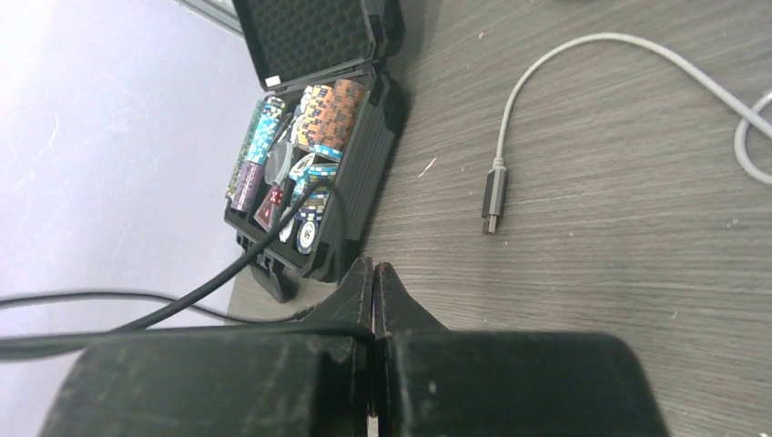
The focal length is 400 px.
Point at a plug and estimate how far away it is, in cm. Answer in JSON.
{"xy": [497, 175], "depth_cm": 27.1}
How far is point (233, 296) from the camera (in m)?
0.646
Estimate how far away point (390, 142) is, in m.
0.384
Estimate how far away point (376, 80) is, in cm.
36.3
